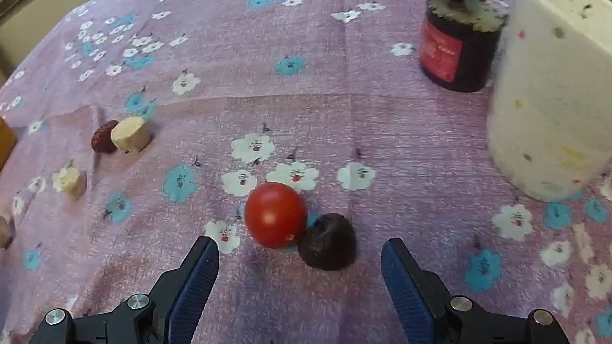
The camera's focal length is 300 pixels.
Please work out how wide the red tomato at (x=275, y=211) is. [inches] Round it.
1 inch
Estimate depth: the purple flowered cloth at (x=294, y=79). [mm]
214 millimetres
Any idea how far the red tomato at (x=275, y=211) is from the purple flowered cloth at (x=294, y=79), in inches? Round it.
5 inches
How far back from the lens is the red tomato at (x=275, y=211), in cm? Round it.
13 centimetres
